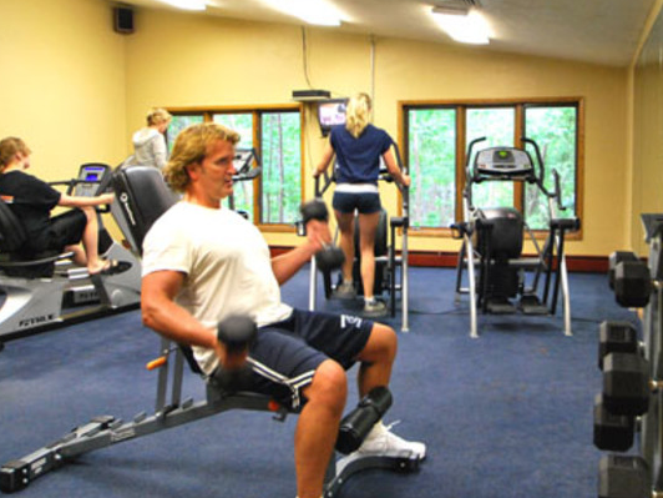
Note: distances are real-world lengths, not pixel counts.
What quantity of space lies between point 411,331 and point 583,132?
4166 millimetres

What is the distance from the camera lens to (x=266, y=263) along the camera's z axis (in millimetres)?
2225

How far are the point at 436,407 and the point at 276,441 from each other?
791 millimetres

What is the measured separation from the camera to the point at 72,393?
3548 mm

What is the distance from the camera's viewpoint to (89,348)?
14.7 feet

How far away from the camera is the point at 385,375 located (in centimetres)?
233

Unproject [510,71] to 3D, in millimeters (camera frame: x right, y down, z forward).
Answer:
(2052, -2027, 7845)

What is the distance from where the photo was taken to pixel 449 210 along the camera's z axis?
833 cm

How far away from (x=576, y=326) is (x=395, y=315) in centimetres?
135

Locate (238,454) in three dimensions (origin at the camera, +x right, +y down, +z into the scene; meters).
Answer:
(-0.36, 0.80, 2.69)

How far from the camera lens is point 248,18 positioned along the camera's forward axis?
873 cm

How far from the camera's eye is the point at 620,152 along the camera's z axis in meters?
7.57

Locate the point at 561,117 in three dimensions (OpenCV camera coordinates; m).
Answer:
(2.66, -1.51, 7.85)

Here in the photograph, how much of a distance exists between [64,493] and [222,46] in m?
7.42

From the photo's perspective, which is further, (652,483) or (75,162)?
(75,162)

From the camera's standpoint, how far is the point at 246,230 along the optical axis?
222cm

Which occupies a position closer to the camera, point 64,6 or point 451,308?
point 451,308

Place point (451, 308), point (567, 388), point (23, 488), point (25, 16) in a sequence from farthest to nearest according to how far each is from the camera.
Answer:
point (25, 16) → point (451, 308) → point (567, 388) → point (23, 488)

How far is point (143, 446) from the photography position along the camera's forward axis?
2816mm

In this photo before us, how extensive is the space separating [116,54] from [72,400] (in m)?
6.95

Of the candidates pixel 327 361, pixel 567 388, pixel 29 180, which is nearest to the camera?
pixel 327 361

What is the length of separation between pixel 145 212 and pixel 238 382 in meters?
1.11

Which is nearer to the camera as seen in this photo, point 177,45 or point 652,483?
point 652,483
